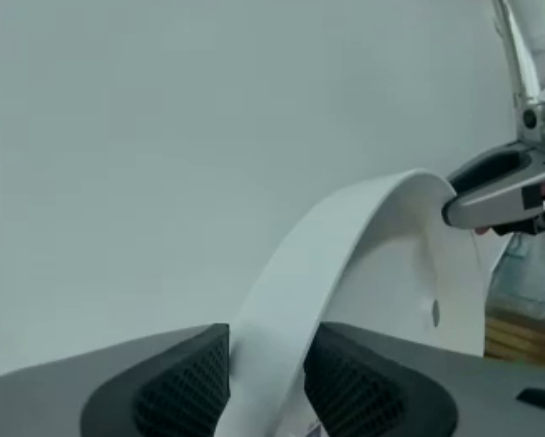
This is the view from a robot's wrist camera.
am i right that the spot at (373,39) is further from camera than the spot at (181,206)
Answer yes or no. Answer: Yes
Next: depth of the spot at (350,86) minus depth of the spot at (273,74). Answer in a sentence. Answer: The range offset of the spot at (350,86) beyond the spot at (273,74) is 7.5 cm.
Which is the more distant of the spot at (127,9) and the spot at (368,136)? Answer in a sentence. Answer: Measured from the camera, the farther of the spot at (127,9) and the spot at (368,136) is the spot at (368,136).
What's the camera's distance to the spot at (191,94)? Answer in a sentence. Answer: In this image, the depth of the spot at (191,94) is roughly 25.7 cm.
